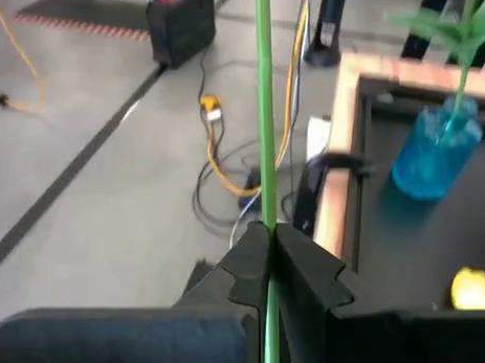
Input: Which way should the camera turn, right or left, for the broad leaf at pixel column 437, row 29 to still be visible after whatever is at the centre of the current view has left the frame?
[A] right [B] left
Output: A
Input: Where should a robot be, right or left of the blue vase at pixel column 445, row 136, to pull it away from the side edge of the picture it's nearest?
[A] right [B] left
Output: B
